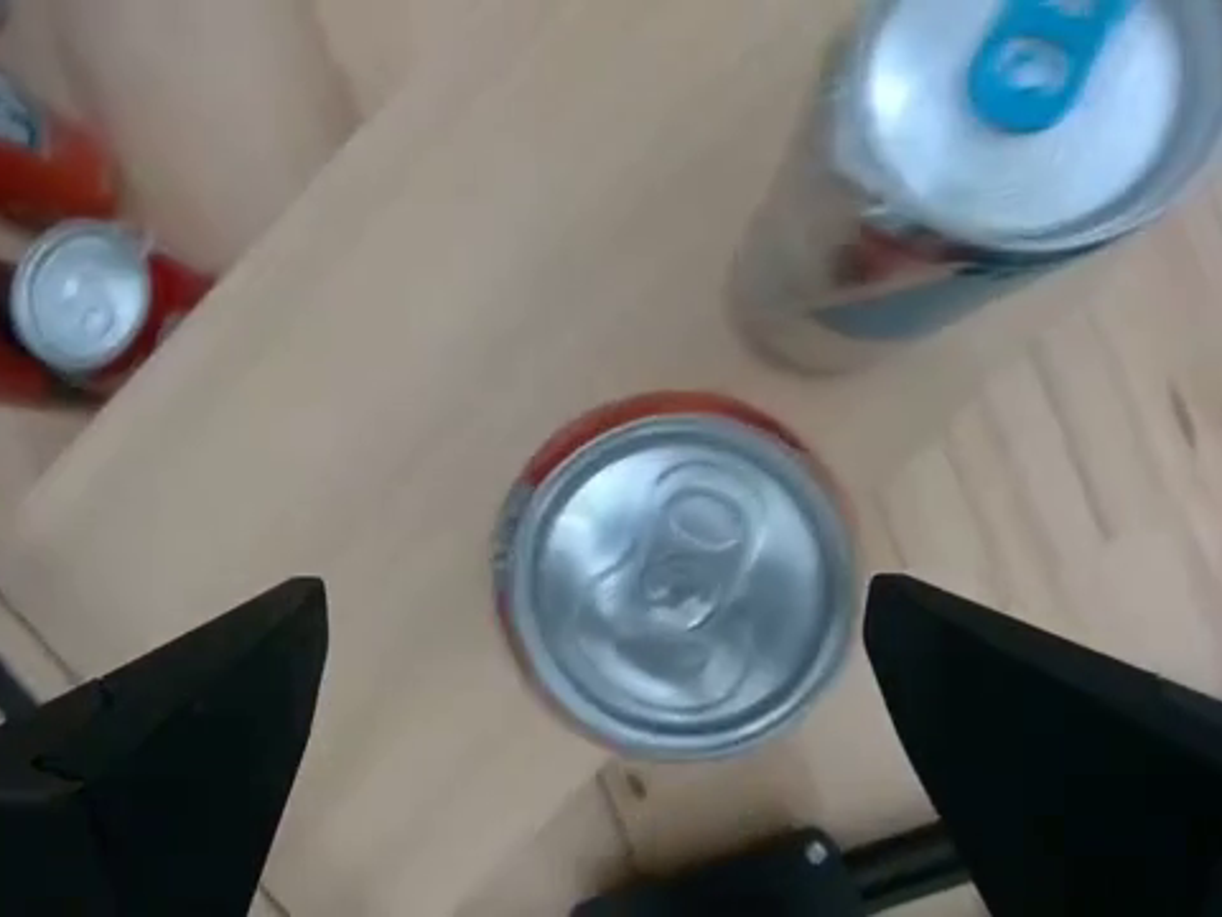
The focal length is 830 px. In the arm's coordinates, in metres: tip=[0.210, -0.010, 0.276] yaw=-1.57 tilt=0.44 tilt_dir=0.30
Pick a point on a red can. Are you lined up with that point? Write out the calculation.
Red can: pixel (675, 584)
Where the gripper would land: (613, 588)
Error right in the image: about 0.010 m
Error up in the image: about 0.001 m
Image right, in the arm's axes = (cos(yaw), sin(yaw)) = (cos(-1.57), sin(-1.57)) = (0.001, -1.000)
Image up, in the arm's axes = (-sin(yaw), cos(yaw)) = (1.000, 0.001)
Move = error right * image right + error up * image up = 0.010 * (0.001, -1.000) + 0.001 * (1.000, 0.001) = (0.001, -0.010) m
Goal = tip + move = (0.210, -0.010) + (0.001, -0.010) = (0.211, -0.020) m
Length of the move = sqrt(0.001^2 + (-0.010)^2) = 0.010 m
Lined up (within 0.02 m)? 0.010 < 0.02, so yes
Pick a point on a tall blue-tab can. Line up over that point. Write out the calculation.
Tall blue-tab can: pixel (1006, 128)
Where the gripper would land: (613, 588)
Error right in the image: about 0.055 m
Error up in the image: about 0.066 m
Image right, in the arm's axes = (cos(yaw), sin(yaw)) = (cos(-1.57), sin(-1.57)) = (0.001, -1.000)
Image up, in the arm's axes = (-sin(yaw), cos(yaw)) = (1.000, 0.001)
Move = error right * image right + error up * image up = 0.055 * (0.001, -1.000) + 0.066 * (1.000, 0.001) = (0.066, -0.055) m
Goal = tip + move = (0.210, -0.010) + (0.066, -0.055) = (0.276, -0.065) m
Length of the move = sqrt(0.066^2 + (-0.055)^2) = 0.086 m
Lined up already (within 0.02 m)? 0.086 >= 0.02, so no
